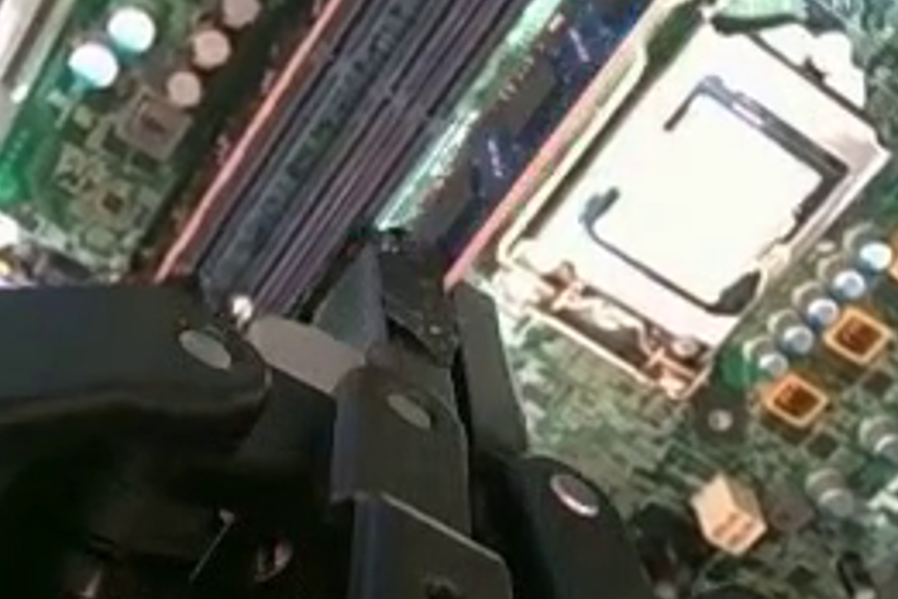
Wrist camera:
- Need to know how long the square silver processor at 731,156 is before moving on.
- 6.6 centimetres
